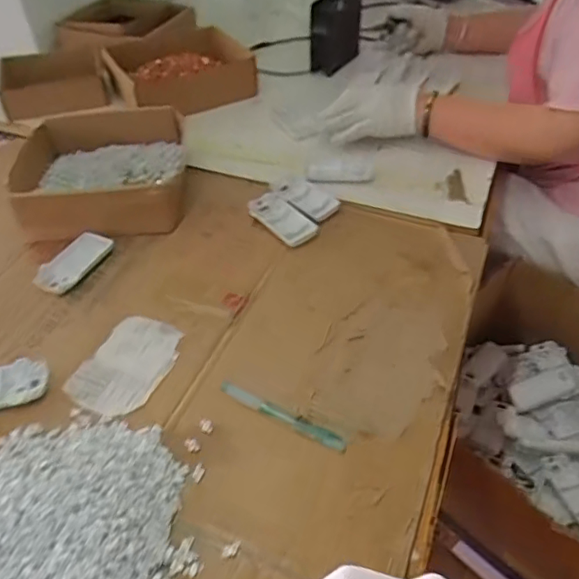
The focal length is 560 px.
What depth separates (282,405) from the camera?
0.520m

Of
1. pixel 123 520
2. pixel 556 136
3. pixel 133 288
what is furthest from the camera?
pixel 556 136

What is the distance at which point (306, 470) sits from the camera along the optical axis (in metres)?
0.468

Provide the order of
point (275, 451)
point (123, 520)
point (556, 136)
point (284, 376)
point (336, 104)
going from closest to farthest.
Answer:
point (123, 520)
point (275, 451)
point (284, 376)
point (556, 136)
point (336, 104)

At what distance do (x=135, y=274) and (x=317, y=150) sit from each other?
0.315 meters

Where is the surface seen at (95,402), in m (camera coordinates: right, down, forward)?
(-0.183, 0.107, 0.523)

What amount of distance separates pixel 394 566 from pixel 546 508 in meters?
0.373

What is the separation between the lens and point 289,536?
43.3 centimetres

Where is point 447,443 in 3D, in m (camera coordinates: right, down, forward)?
(0.142, 0.138, 0.498)

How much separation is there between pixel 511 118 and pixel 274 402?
1.575ft

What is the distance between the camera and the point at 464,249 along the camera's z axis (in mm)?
650

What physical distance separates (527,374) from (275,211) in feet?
1.476

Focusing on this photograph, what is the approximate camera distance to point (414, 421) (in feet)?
1.668

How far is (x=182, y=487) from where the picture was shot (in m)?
0.461

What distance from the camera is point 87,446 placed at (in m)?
0.477

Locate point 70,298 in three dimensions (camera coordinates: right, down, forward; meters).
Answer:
(-0.241, 0.010, 0.612)

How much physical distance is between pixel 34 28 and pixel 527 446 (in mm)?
1029

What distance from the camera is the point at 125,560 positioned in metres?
0.407

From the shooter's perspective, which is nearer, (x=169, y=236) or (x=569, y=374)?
(x=169, y=236)

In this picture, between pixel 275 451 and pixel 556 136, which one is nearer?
pixel 275 451

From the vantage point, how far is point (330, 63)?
94.5cm

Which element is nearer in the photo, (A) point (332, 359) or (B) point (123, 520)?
(B) point (123, 520)

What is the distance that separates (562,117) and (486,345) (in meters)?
0.373
